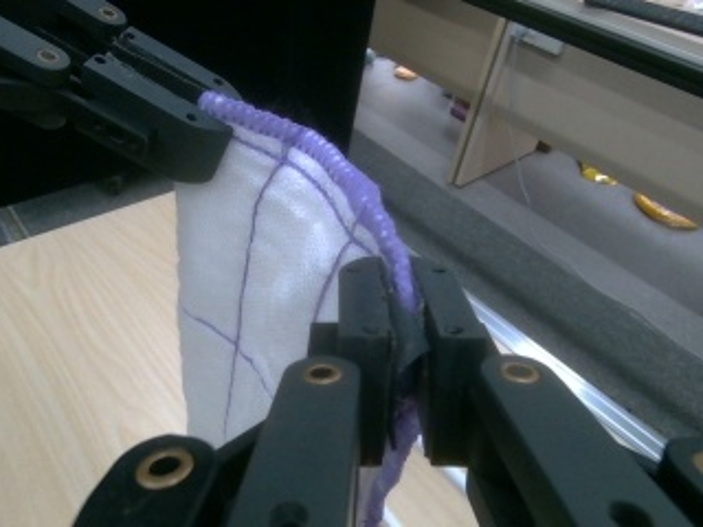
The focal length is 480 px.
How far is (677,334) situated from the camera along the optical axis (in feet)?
4.780

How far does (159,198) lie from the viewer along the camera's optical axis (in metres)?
0.619

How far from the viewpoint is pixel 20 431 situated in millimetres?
386

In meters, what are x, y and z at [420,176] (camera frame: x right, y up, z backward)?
(0.273, 0.343, -1.890)

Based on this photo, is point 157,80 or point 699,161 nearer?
point 157,80

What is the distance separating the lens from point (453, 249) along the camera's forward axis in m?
1.605

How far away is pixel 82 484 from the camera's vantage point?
365 millimetres

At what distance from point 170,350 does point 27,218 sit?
124.0cm

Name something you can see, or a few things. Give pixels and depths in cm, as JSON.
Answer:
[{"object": "table", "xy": [23, 372], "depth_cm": 42.3}, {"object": "cloth", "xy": [255, 286], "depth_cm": 13.0}]

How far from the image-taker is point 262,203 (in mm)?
122

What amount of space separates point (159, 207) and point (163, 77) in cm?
50.3

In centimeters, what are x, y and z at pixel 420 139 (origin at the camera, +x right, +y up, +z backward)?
(30.5, 54.8, -211.2)

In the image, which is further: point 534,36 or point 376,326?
point 534,36

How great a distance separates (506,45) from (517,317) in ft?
2.794

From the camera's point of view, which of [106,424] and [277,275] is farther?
[106,424]

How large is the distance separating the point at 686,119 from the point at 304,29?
1.096 meters

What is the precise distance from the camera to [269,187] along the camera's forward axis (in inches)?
4.74

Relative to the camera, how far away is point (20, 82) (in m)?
0.116
